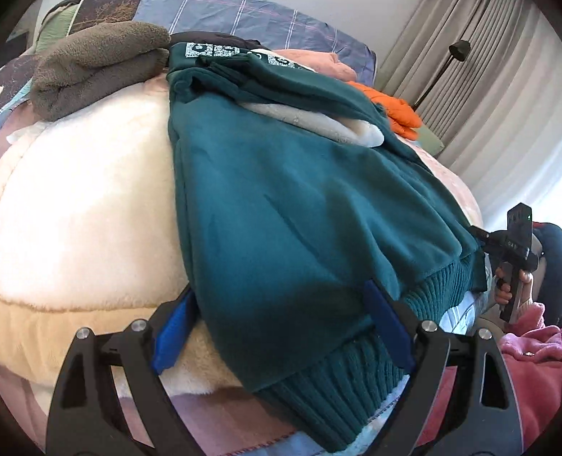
300mm — is the green sweater @ 284,215 closer than that to the camera?
Options: No | Yes
Yes
By how much does the camera's distance to the spot at 283,230 exceed its distance to the spot at 249,299?
Options: 30mm | 49mm
30mm
How far does the green sweater @ 284,215 sit from the spot at 283,230? Answer in mm.
12mm
i need the depth for the spot at 318,393
Options: 59mm | 120mm | 42mm | 84mm
84mm
